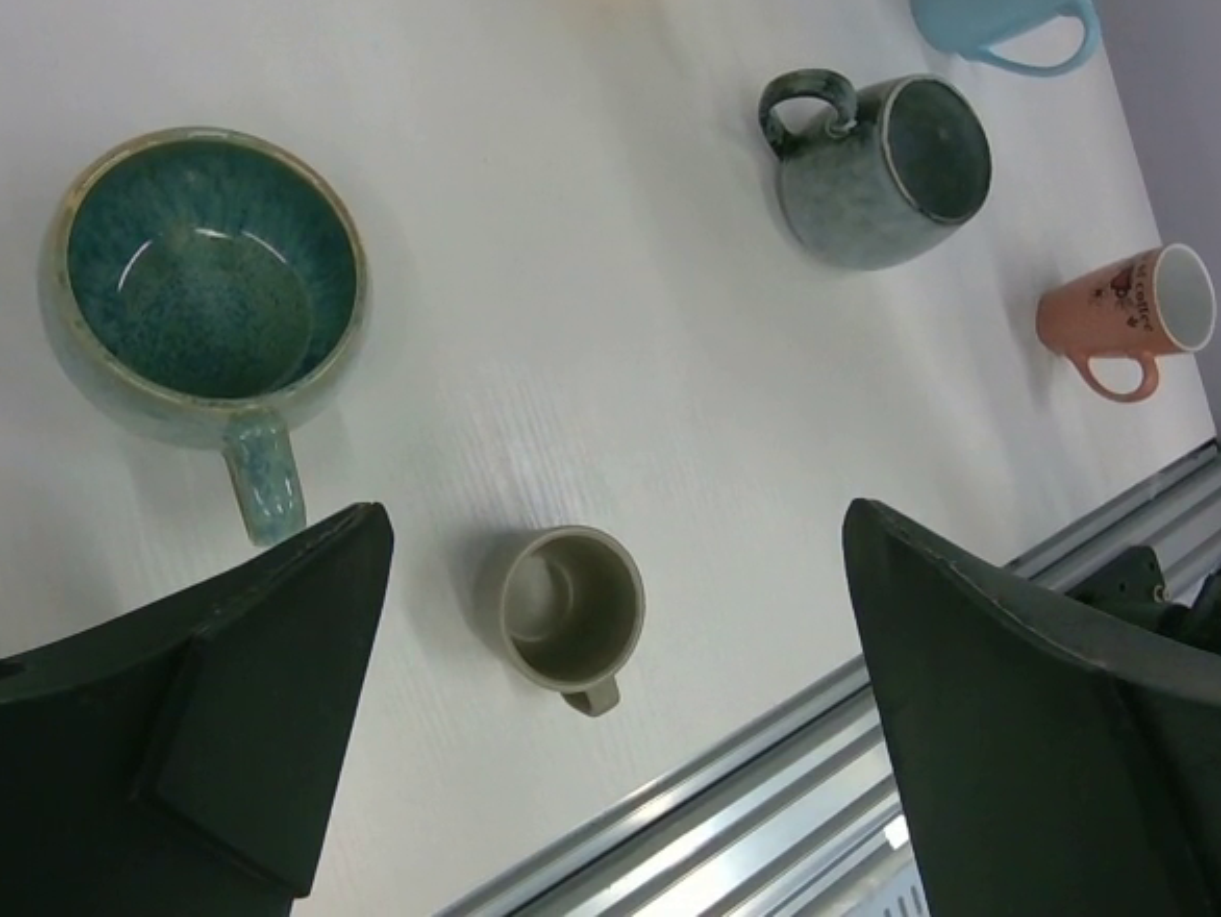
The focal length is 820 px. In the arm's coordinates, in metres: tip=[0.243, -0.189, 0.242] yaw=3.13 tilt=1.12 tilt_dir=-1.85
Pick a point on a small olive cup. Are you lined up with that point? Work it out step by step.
Small olive cup: at (571, 609)
Spot straight below the gripper: (371, 548)
Error right in the picture ≈ 0.089 m
Error up in the picture ≈ -0.028 m
Picture right, in the arm's axes = (cos(yaw), sin(yaw)) = (cos(3.13), sin(3.13)) = (-1.000, 0.012)
Picture up, in the arm's axes = (-sin(yaw), cos(yaw)) = (-0.012, -1.000)
Move = error right * picture right + error up * picture up = 0.089 * (-1.000, 0.012) + (-0.028) * (-0.012, -1.000) = (-0.089, 0.029) m
Goal = tip + move = (0.243, -0.189) + (-0.089, 0.029) = (0.154, -0.160) m
Distance to move = sqrt((-0.089)^2 + 0.029^2) = 0.094 m
Lined up (within 0.02 m)? 0.094 >= 0.02, so no
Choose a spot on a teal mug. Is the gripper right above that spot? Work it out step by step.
Teal mug: at (207, 292)
Spot straight below the gripper: (371, 548)
Error right in the picture ≈ -0.071 m
Error up in the picture ≈ 0.098 m
Picture right, in the arm's axes = (cos(yaw), sin(yaw)) = (cos(3.13), sin(3.13)) = (-1.000, 0.012)
Picture up, in the arm's axes = (-sin(yaw), cos(yaw)) = (-0.012, -1.000)
Move = error right * picture right + error up * picture up = -0.071 * (-1.000, 0.012) + 0.098 * (-0.012, -1.000) = (0.070, -0.099) m
Goal = tip + move = (0.243, -0.189) + (0.070, -0.099) = (0.313, -0.288) m
Distance to move = sqrt(0.070^2 + (-0.099)^2) = 0.121 m
Lined up (within 0.02 m)? 0.121 >= 0.02, so no
